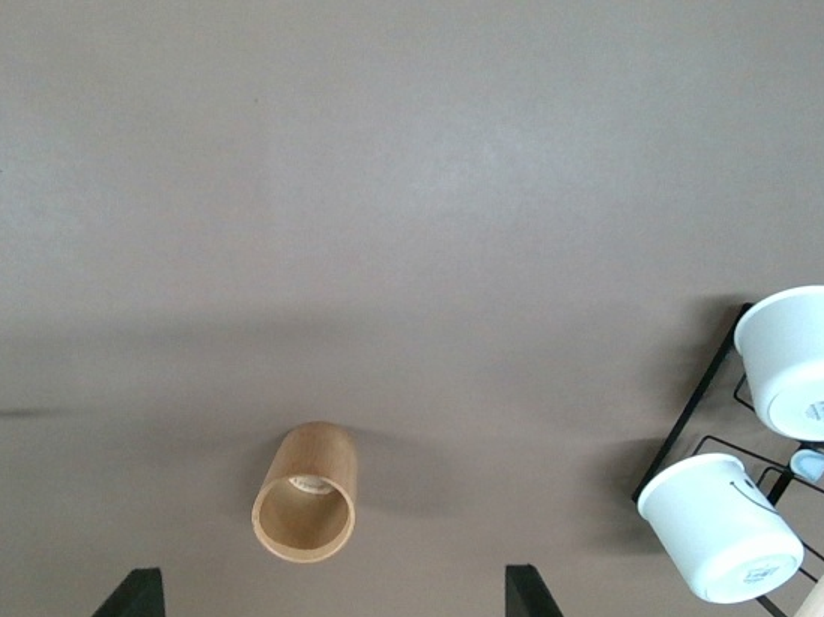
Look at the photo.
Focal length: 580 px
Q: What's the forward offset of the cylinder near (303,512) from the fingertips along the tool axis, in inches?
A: 14.1 inches
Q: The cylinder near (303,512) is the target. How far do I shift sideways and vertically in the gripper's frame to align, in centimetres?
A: left by 5.2 centimetres / down by 12.2 centimetres
